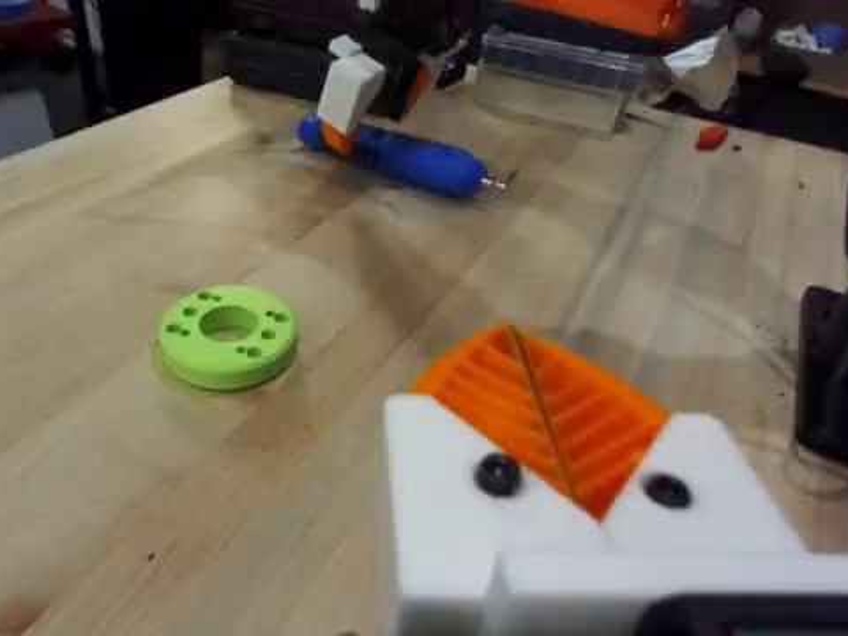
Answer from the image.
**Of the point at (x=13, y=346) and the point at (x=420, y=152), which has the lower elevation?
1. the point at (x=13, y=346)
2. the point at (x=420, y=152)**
1

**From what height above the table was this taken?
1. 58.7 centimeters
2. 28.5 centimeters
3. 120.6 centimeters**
2

